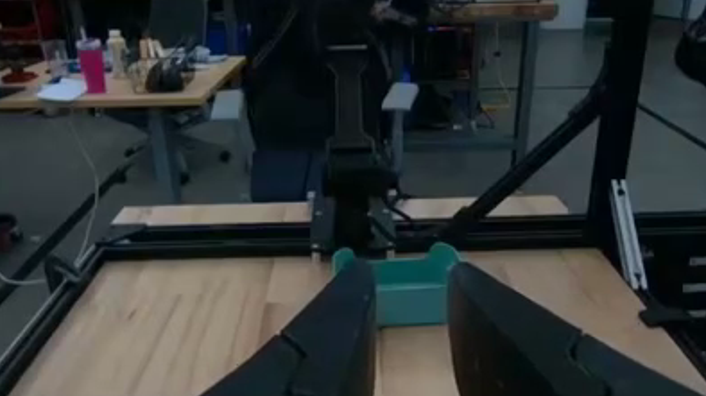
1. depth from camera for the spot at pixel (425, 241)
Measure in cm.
84.9 cm
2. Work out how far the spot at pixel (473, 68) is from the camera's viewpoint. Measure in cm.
352.1 cm
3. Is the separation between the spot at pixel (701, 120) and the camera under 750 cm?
yes
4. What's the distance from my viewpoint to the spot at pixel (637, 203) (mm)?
2980 mm
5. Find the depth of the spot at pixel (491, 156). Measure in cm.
351.9 cm
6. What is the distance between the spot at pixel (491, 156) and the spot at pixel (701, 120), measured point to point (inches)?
69.1 in
